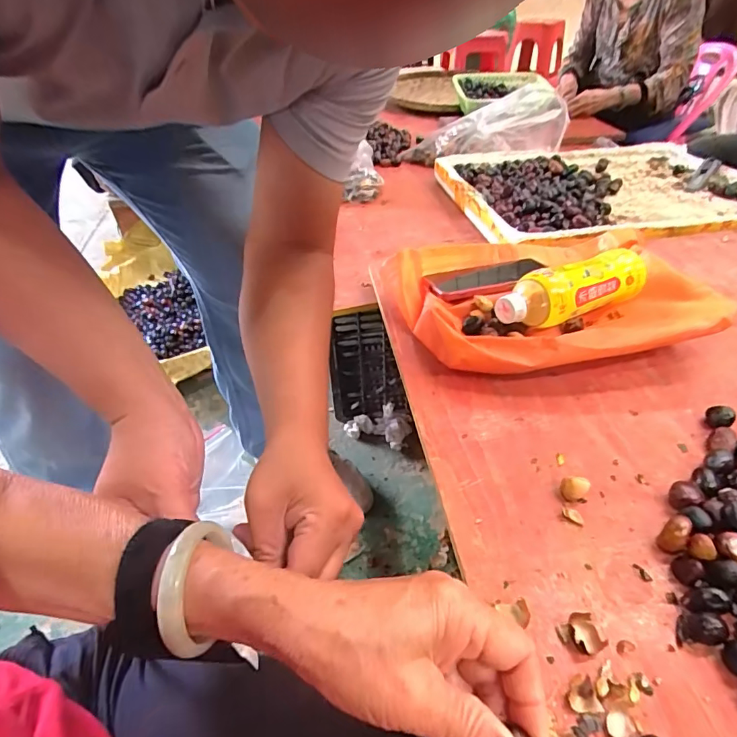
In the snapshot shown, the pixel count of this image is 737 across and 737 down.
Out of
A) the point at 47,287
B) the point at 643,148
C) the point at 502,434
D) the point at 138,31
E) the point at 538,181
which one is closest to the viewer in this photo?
the point at 138,31

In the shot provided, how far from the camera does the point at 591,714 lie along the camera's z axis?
0.925ft

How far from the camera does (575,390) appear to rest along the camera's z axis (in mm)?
492

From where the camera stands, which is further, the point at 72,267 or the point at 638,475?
the point at 638,475

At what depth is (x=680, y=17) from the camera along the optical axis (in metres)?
1.251

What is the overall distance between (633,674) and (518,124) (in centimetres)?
108.5

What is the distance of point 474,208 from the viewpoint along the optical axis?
31.95 inches

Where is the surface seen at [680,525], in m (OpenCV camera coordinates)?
(0.234, 0.117, 0.353)

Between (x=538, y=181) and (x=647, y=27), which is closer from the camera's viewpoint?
(x=538, y=181)

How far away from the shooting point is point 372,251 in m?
0.805

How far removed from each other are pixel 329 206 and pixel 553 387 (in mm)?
292

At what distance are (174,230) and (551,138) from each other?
0.931m

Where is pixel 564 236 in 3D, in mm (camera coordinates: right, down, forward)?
(303, -204, 730)

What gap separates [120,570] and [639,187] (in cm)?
105.2

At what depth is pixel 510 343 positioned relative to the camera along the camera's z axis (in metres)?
0.496

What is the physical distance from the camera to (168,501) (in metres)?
0.315

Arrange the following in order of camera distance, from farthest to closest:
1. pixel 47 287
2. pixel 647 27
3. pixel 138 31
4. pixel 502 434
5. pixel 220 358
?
pixel 647 27 > pixel 220 358 > pixel 502 434 > pixel 47 287 > pixel 138 31

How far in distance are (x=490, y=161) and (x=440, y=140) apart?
0.144 m

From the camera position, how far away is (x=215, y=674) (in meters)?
0.321

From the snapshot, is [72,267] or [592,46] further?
[592,46]

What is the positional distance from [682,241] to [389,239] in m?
0.465

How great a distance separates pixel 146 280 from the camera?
1400 mm

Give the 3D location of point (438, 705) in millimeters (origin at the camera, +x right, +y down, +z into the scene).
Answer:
(29, 142, 199)
